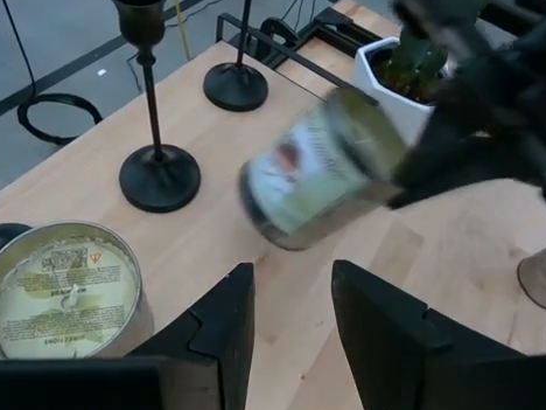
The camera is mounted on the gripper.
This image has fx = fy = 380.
Along the camera's viewing axis, the point at (90, 300) is 7.7in out.
The depth gap between the point at (404, 186) and the farther point at (531, 346) is 9.5in.
How much farther the point at (442, 152) is than the point at (378, 292) from the camera: 5.8in.
From where the picture was taken, the point at (71, 342) is about 7.2in away.
The vector from the point at (378, 292) to the point at (531, 346) has a length of 20.6in.
